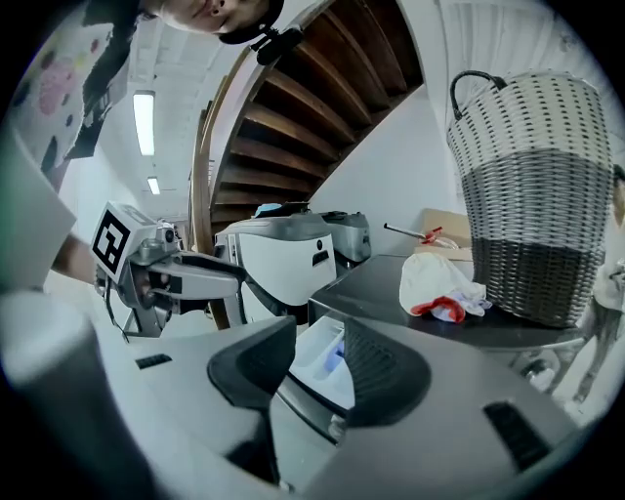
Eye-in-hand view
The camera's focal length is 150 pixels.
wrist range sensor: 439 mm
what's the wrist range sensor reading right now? the wrist range sensor reads 439 mm.
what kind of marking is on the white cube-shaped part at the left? it has a black and white square marker, like a printed fiducial tag.
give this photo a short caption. robot gripper view near a curved wooden staircase
Identify whichever of the spot at pixel (368, 350) and the point at (321, 363) lies farther from the camera. Answer in a sentence. Measured from the camera, the farther of the spot at pixel (368, 350) and the point at (321, 363) is the point at (321, 363).
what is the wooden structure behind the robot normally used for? going up and down between floors
